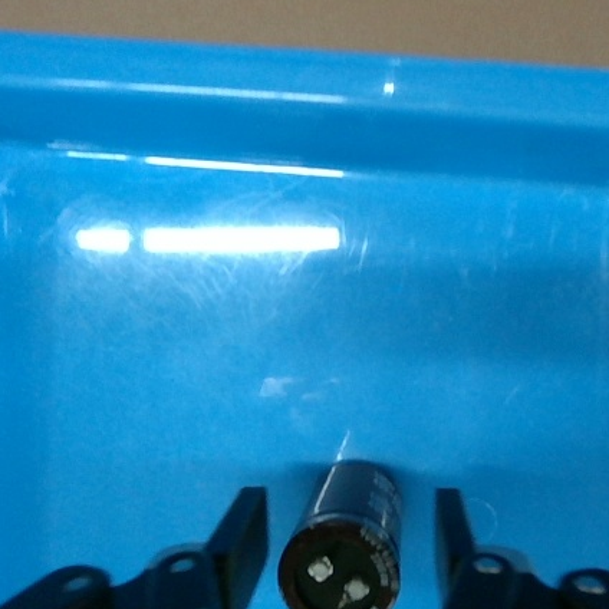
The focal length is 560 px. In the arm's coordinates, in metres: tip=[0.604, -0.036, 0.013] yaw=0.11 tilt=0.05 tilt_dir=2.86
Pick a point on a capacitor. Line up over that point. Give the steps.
Capacitor: pixel (339, 576)
Spot straight below the gripper: (348, 538)
Offset right in the image ≈ 0.002 m
Offset up in the image ≈ 0.007 m, ignoring height (the point only appears below the landing spot because of the viewpoint)
Image right, in the arm's axes = (cos(yaw), sin(yaw)) = (cos(0.11), sin(0.11)) = (0.994, 0.110)
Image up, in the arm's axes = (-sin(yaw), cos(yaw)) = (-0.110, 0.994)
Move = offset right × image right + offset up × image up = 0.002 × (0.994, 0.110) + 0.007 × (-0.110, 0.994) = (0.001, 0.007) m
New position = tip + move = (0.604, -0.036) + (0.001, 0.007) = (0.605, -0.029) m
Distance to move = √(0.001² + 0.007²) = 0.007 m
Lined up before moving (within 0.02 m)? 0.007 < 0.02, so yes
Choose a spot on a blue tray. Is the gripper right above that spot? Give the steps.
Blue tray: pixel (217, 270)
Spot straight below the gripper: (348, 538)
Offset right in the image ≈ -0.041 m
Offset up in the image ≈ 0.080 m
Image right, in the arm's axes = (cos(yaw), sin(yaw)) = (cos(0.11), sin(0.11)) = (0.994, 0.110)
Image up, in the arm's axes = (-sin(yaw), cos(yaw)) = (-0.110, 0.994)
Move = offset right × image right + offset up × image up = -0.041 × (0.994, 0.110) + 0.080 × (-0.110, 0.994) = (-0.050, 0.075) m
New position = tip + move = (0.604, -0.036) + (-0.050, 0.075) = (0.554, 0.039) m
Distance to move = √((-0.050)² + 0.075²) = 0.090 m
Lined up (within 0.02 m)? 0.090 ≥ 0.02, so no
